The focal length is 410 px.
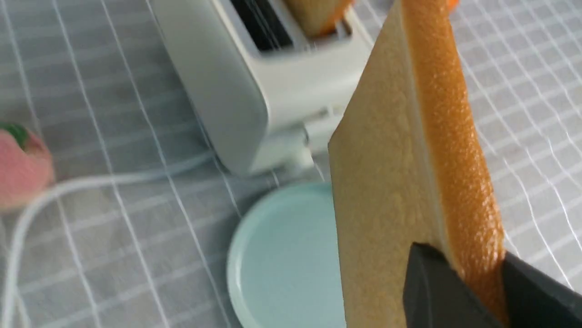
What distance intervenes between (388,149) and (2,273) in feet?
1.116

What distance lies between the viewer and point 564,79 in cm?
63.4

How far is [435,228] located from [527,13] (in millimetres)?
722

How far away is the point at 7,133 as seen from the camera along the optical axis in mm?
329

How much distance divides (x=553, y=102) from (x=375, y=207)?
1.916ft

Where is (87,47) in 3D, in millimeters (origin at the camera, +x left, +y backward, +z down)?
(214, -428, -126)

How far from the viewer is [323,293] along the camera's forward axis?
1.364 feet

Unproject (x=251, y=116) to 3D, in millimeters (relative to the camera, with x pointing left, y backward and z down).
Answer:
(32, -302, -39)

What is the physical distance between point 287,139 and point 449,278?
0.250 meters

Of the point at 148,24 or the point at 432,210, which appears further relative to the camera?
the point at 148,24

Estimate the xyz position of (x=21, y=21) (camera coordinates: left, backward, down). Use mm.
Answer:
(281, -422, -152)

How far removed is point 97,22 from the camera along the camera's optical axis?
0.442 meters

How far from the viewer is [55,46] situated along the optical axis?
16.59 inches

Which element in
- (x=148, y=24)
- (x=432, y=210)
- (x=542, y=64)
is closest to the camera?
(x=432, y=210)

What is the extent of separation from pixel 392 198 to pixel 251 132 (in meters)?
0.194

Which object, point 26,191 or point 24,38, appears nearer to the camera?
point 26,191

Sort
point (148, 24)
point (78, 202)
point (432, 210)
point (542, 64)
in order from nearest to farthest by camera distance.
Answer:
point (432, 210) < point (78, 202) < point (148, 24) < point (542, 64)

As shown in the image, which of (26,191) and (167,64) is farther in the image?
(167,64)

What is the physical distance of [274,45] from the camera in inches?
12.80

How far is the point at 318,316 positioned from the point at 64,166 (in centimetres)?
27.9

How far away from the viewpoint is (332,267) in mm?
429

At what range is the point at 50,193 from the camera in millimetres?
364

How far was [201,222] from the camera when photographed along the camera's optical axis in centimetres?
39.8
